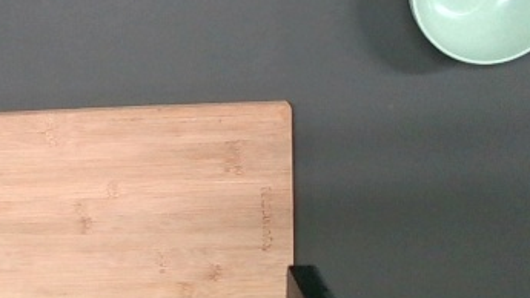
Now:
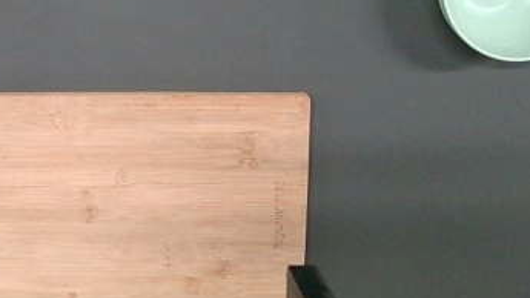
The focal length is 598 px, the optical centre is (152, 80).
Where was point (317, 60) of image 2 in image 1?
[296, 69]
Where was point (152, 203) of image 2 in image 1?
[143, 213]
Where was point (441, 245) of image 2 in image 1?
[426, 242]
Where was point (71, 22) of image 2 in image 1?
[57, 42]
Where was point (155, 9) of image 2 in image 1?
[137, 27]
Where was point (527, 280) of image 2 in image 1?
[512, 272]
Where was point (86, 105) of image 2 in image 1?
[75, 122]
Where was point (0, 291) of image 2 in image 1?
out of view
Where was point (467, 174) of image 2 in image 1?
[448, 172]
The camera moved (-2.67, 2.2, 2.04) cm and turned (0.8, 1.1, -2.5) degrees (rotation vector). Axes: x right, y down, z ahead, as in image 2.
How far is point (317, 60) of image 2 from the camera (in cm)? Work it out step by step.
Match in image 1: (296, 69)
Lens distortion: small
Corrected for the turn = (296, 69) rotated by (-0.8, -1.1, 2.5) degrees = (284, 83)
Shift in x = 284 - 317 = -33 px
Pixels from centre = 284 - 152 = 132 px
Depth = (focal length * move right - pixels from centre * move ahead) / shift = (598 * (-2.67) - 132 * 2.04) / (-33) = (-1596.66 - 269.28) / (-33) = -1865.94 / (-33) = 56.5 cm
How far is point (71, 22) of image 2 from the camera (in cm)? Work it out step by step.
Match in image 1: (57, 42)
Lens distortion: small
Corrected for the turn = (57, 42) rotated by (-0.8, -1.1, 2.5) degrees = (47, 46)
Shift in x = 47 - 71 = -24 px
Pixels from centre = 47 - 152 = -105 px
Depth = (focal length * move right - pixels from centre * move ahead) / shift = (598 * (-2.67) - (-105) * 2.04) / (-24) = (-1596.66 - (-214.2)) / (-24) = -1382.46 / (-24) = 57.6 cm
